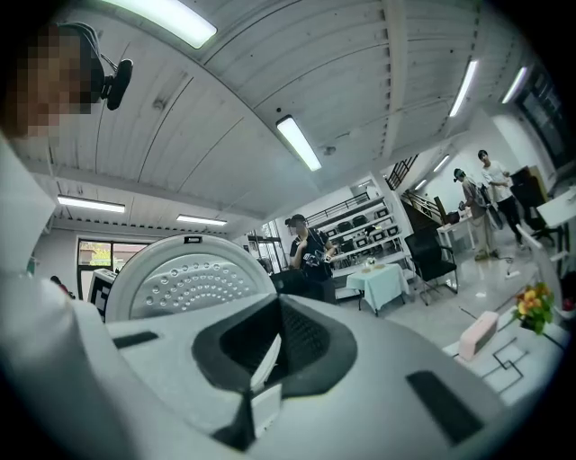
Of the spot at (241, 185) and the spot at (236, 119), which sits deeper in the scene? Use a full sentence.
Comparing how far the spot at (241, 185) and the spot at (236, 119) are from the camera, the farther is the spot at (241, 185).

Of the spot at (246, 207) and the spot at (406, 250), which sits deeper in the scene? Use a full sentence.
Comparing how far the spot at (246, 207) and the spot at (406, 250) are from the camera, the farther is the spot at (246, 207).

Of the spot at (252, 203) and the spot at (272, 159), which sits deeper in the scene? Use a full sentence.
Comparing how far the spot at (252, 203) and the spot at (272, 159) are from the camera, the farther is the spot at (252, 203).

